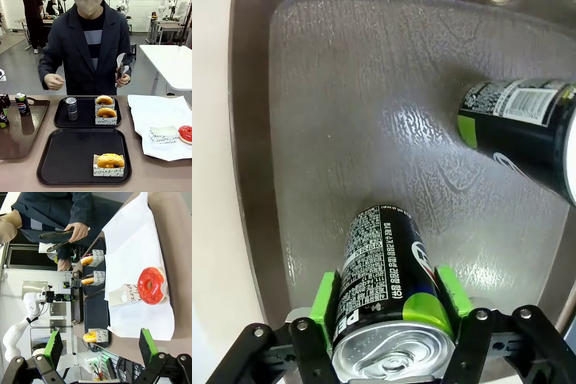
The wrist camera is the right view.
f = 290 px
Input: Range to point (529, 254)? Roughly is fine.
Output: 24cm
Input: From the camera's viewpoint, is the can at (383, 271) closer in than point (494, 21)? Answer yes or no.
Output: yes
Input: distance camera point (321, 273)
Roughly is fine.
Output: 23cm
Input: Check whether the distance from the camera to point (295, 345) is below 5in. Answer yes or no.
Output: yes
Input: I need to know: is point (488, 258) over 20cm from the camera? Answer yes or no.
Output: yes
